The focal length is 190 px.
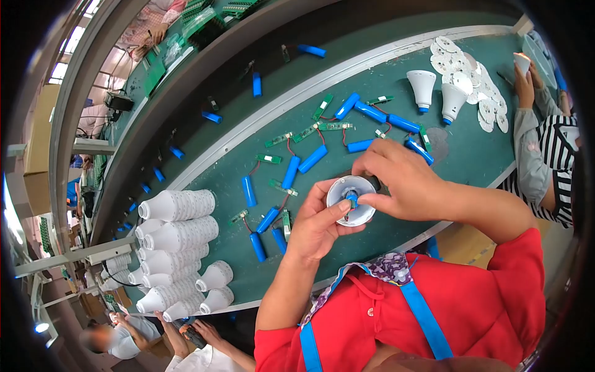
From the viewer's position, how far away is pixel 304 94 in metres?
0.365

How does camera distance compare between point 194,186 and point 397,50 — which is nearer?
point 397,50

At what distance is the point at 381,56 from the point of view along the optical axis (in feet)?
1.022

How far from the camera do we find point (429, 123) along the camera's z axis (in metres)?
0.307

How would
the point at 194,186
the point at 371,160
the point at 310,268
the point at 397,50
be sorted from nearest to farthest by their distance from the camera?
the point at 371,160, the point at 310,268, the point at 397,50, the point at 194,186

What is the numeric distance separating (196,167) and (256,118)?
208mm

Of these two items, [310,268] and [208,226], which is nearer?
[310,268]

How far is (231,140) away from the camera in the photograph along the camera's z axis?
418mm

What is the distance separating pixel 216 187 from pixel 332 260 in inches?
12.52

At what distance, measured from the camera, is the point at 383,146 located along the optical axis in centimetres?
19.9

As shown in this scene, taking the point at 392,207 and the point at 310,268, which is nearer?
the point at 392,207

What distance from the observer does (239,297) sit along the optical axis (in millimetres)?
451

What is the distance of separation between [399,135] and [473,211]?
0.725 feet

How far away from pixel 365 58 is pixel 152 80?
2.510 ft

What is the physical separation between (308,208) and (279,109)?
0.242m

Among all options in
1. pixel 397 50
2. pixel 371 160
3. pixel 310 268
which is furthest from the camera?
pixel 397 50

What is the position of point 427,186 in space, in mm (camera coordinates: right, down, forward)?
(136, -8, 164)

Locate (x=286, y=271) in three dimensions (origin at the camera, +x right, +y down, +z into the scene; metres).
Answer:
(-0.015, 0.109, 0.254)

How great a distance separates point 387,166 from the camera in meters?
0.180

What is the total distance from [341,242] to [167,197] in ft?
1.161

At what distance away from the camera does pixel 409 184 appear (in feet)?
0.549

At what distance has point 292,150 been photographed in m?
0.381

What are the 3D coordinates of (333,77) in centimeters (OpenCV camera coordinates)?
(7.9, -24.9, 34.6)
